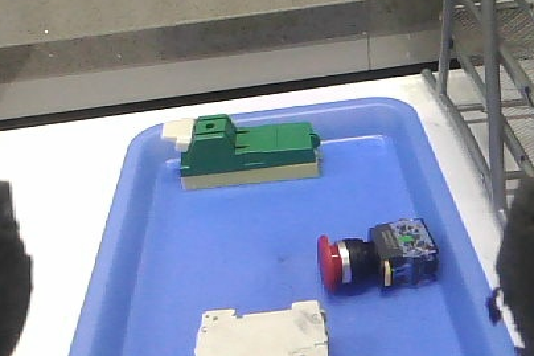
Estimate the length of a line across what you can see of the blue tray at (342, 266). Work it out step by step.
Physical size: about 25.7 cm
Endpoints: (95, 266), (479, 266)
Apparent size = 479 - 95 = 384 px
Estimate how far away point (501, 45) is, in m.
0.440
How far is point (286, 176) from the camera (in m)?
0.551
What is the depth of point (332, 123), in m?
0.586
